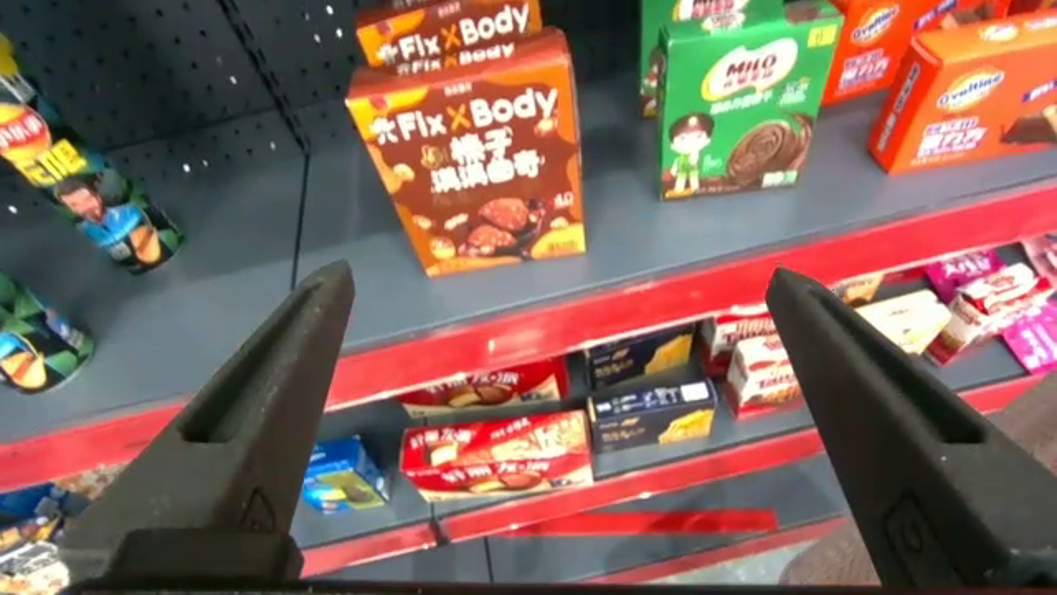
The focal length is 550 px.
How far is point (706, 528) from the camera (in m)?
1.078
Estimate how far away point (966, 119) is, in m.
0.408
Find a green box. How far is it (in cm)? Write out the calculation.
Pixel: (747, 73)
Opposite edges: (661, 99), (820, 99)
Apparent span = 820 - 661 = 159 px
Actual span ≈ 11.5 cm
Distance = focal length × actual span / apparent span = 550 × 11.5 / 159 = 39.8 cm
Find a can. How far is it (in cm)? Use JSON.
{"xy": [96, 197], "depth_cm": 45.4}
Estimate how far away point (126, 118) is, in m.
0.559
